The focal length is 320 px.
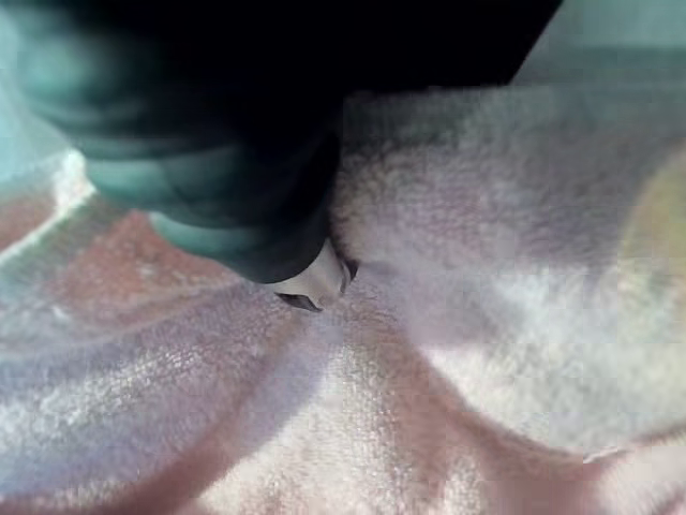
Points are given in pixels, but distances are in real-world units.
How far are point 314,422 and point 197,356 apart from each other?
0.048m

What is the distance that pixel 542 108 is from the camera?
9.4 cm

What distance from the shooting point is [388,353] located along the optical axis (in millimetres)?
117

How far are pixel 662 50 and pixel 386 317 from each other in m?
0.116

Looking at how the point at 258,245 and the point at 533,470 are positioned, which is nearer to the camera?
the point at 258,245

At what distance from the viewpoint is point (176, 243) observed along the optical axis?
69 millimetres

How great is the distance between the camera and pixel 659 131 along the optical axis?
0.099 meters

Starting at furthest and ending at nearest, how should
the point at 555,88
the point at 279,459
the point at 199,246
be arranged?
1. the point at 279,459
2. the point at 555,88
3. the point at 199,246

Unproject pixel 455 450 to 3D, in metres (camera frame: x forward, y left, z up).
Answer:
(0.112, -0.042, -0.063)

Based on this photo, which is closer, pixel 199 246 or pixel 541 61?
pixel 199 246

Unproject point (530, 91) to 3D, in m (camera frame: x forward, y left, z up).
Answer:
(0.092, -0.056, 0.051)

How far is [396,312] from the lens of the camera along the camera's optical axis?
0.375 feet

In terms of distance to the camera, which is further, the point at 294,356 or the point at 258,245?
the point at 294,356

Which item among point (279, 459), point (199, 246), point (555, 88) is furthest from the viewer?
point (279, 459)

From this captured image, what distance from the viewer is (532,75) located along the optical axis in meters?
0.098

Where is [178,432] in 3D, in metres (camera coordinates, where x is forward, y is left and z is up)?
(0.112, 0.054, -0.057)

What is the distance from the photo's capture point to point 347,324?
0.117m

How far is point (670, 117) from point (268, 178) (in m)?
0.126

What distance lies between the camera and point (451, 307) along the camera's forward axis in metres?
0.110

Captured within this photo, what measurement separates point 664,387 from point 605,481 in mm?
37

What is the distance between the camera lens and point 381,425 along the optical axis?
0.379ft

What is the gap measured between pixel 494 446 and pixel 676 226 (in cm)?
9.5

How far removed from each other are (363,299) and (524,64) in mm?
88
